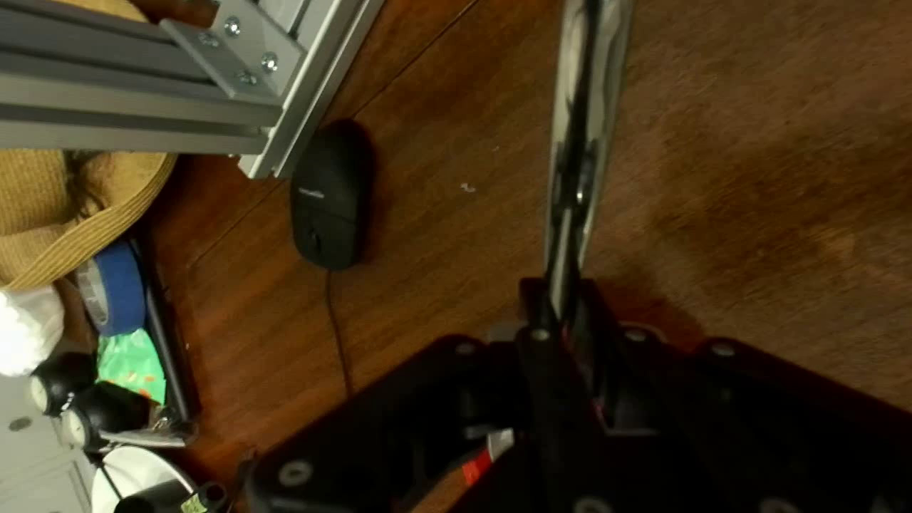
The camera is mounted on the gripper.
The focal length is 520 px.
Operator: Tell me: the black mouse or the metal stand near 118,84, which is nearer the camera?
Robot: Of the black mouse and the metal stand near 118,84, nearest the camera position is the metal stand.
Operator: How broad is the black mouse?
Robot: The width across the black mouse works out to 2 inches.
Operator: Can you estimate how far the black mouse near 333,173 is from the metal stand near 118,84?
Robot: distance from the metal stand near 118,84 to the black mouse near 333,173 is roughly 5 inches
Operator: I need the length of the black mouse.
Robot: At its longest, the black mouse measures roughly 4 inches.
